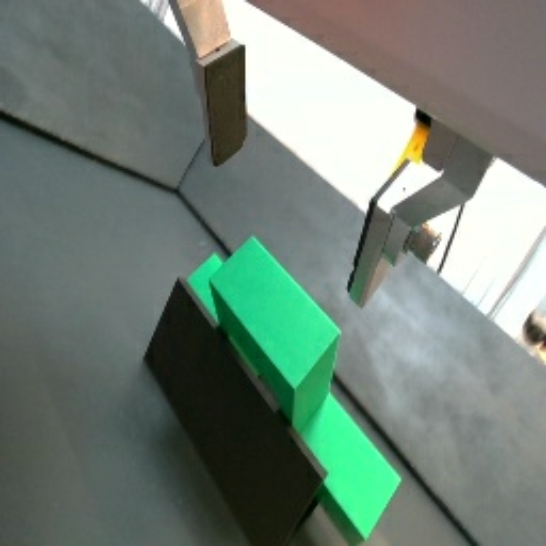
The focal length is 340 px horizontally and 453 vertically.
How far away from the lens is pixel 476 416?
365 mm

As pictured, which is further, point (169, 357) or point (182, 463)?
point (169, 357)

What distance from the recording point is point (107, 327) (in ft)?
0.709

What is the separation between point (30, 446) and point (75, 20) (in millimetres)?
413

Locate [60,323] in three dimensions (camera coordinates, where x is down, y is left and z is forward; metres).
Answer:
(0.021, 0.120, 0.194)

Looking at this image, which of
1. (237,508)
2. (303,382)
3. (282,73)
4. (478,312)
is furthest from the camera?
(282,73)

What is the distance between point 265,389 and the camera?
6.89 inches

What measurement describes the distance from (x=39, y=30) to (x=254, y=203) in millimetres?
305

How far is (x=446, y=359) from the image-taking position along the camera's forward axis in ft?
1.305

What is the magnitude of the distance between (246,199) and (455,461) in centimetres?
37.5

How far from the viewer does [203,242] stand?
460mm

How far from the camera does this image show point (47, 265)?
0.223 meters

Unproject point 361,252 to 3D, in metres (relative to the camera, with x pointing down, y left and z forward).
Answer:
(-0.006, -0.032, 0.114)

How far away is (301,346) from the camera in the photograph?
148mm

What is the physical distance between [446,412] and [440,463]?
45 millimetres

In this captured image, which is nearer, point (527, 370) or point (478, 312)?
point (527, 370)

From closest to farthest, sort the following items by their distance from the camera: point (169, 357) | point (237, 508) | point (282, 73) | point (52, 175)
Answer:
1. point (237, 508)
2. point (169, 357)
3. point (52, 175)
4. point (282, 73)

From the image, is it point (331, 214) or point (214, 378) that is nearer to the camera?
point (214, 378)

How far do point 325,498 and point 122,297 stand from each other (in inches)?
6.91

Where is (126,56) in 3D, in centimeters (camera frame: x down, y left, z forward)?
(-23.0, 19.6, 46.3)

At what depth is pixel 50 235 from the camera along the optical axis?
0.814 ft

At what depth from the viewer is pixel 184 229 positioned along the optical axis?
17.73 inches

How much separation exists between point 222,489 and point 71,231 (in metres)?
0.201
